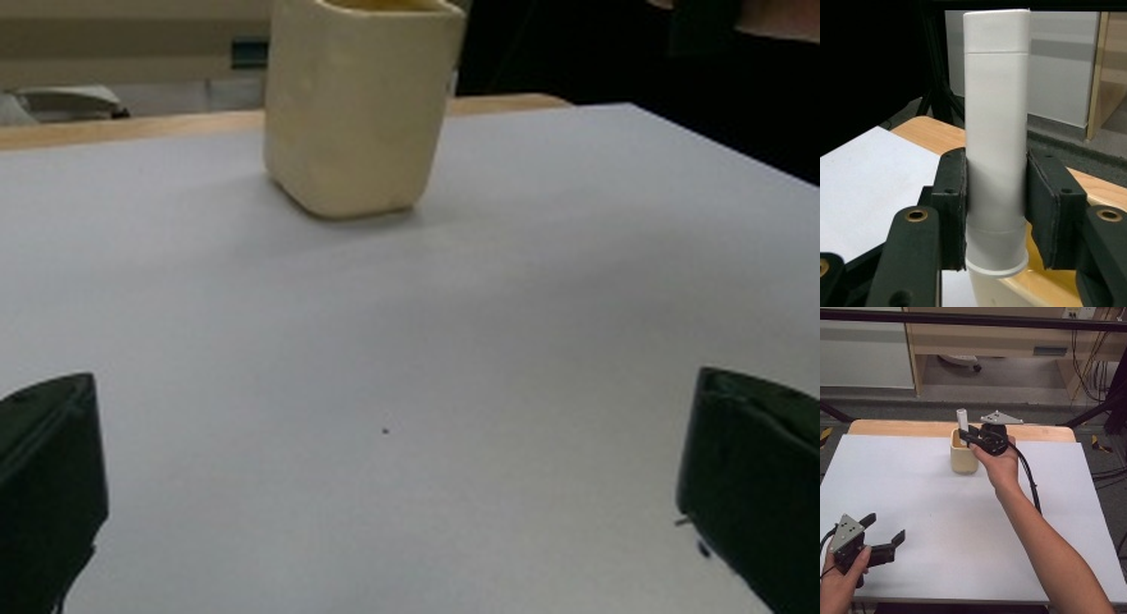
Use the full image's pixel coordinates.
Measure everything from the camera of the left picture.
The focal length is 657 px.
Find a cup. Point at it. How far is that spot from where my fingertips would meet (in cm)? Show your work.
Where the fingertips would meet: at (375, 404), depth ≈ 11.4 cm
Cup: at (363, 101), depth ≈ 32.3 cm
Ahead = object depth - fingertip depth = 32.3 - 11.4 = 20.9 cm
Right of the fingertips ≈ 1.2 cm
Down from the fingertips ≈ -13.7 cm
Total distance = √(ahead² + right² + down²) = √(20.9² + 1.2² + (-13.7)²) = 25.0 cm
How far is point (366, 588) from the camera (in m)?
0.193
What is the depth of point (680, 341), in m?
0.315
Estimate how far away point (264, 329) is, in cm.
28.7
